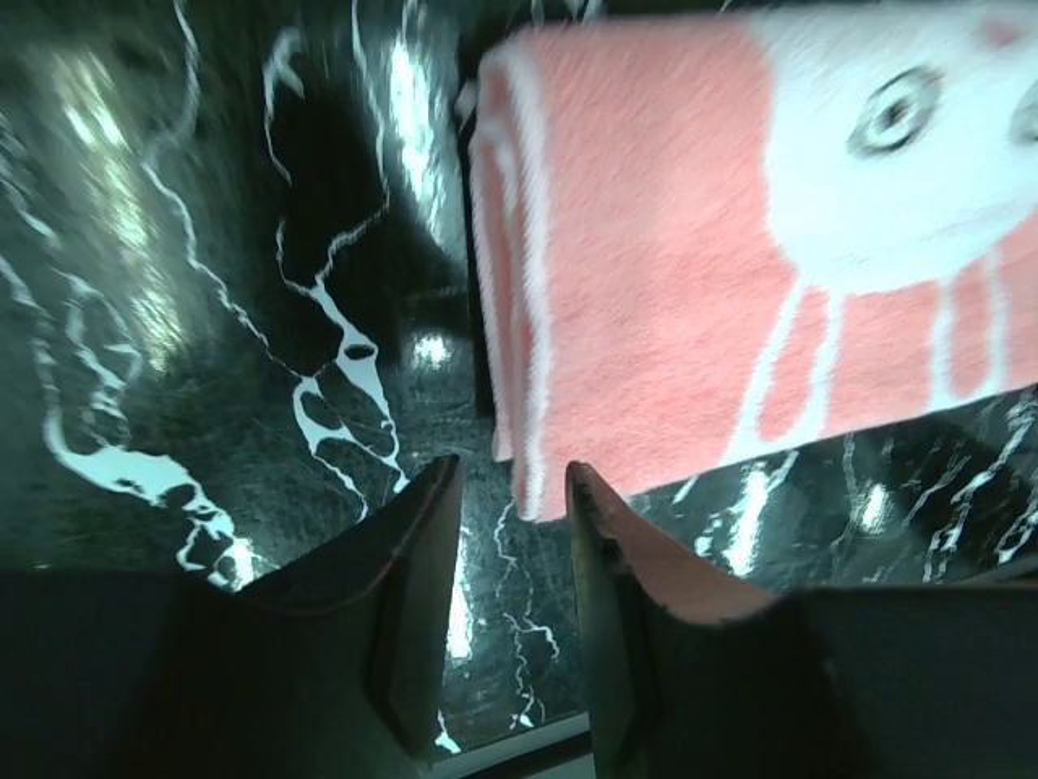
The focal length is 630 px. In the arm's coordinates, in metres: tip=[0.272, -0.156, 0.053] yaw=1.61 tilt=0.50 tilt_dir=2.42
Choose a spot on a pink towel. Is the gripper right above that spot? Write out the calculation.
Pink towel: pixel (754, 226)
Going straight down, the gripper lands at: (466, 399)
Offset right in the image: about 0.067 m
Offset up in the image: about 0.051 m
Image right, in the arm's axes = (cos(yaw), sin(yaw)) = (cos(1.61), sin(1.61)) = (-0.039, 0.999)
Image up, in the arm's axes = (-sin(yaw), cos(yaw)) = (-0.999, -0.039)
Move = offset right * image right + offset up * image up = 0.067 * (-0.039, 0.999) + 0.051 * (-0.999, -0.039) = (-0.054, 0.065) m
Goal = tip + move = (0.272, -0.156) + (-0.054, 0.065) = (0.218, -0.091) m
Distance to move = sqrt((-0.054)^2 + 0.065^2) = 0.085 m
Lined up (within 0.02 m)? 0.085 >= 0.02, so no
